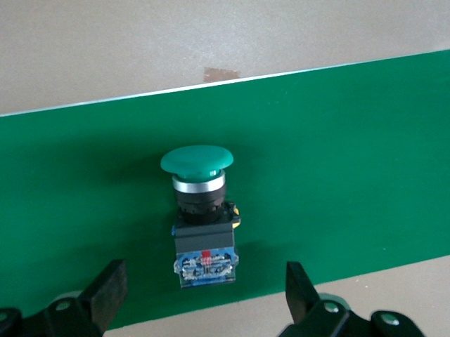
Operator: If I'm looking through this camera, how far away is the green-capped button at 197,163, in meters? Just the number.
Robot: 0.15
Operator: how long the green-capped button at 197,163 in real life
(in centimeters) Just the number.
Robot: 4
